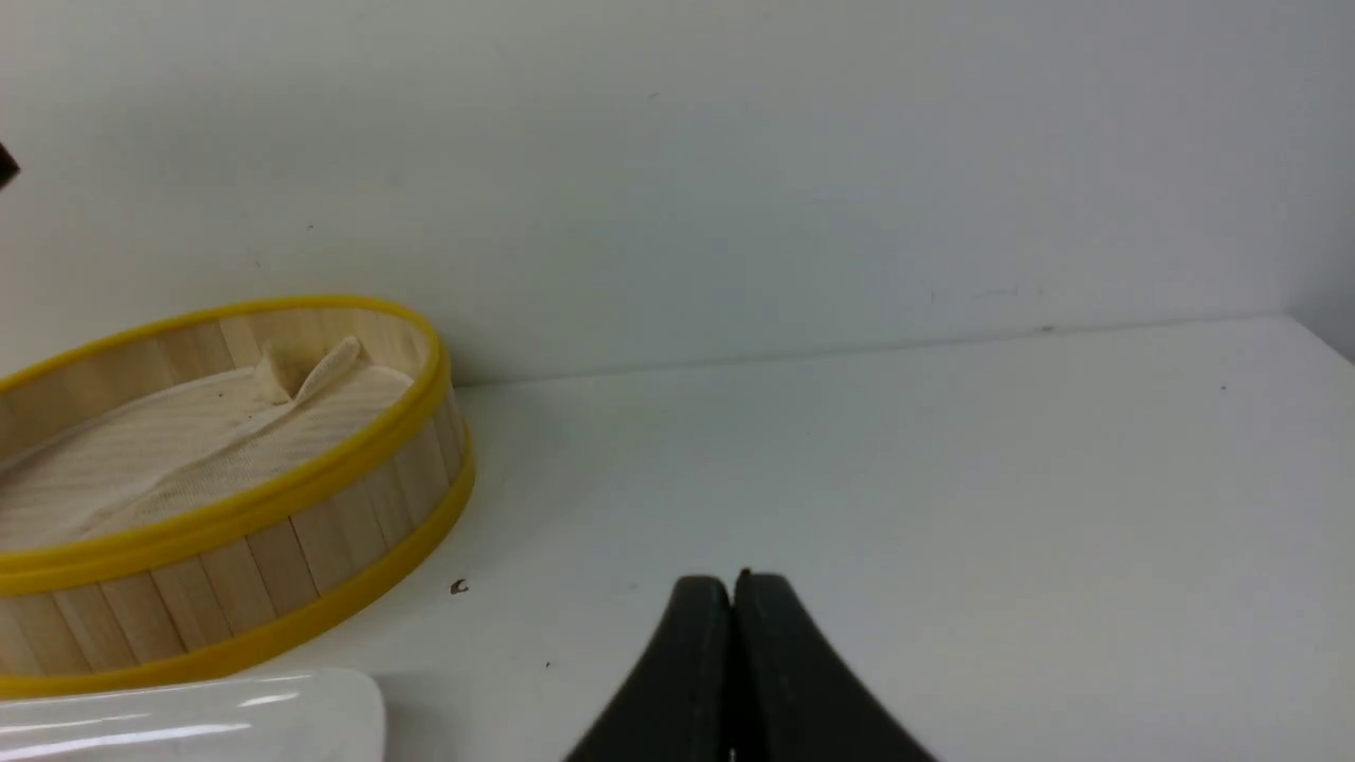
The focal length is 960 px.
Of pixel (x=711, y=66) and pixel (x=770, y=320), pixel (x=711, y=66) is higher.
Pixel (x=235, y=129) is 15.5 cm above the tabletop.
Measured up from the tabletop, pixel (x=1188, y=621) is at 0.0 cm.
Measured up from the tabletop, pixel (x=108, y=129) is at 16.3 cm.
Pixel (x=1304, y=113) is 10.3 cm above the tabletop.
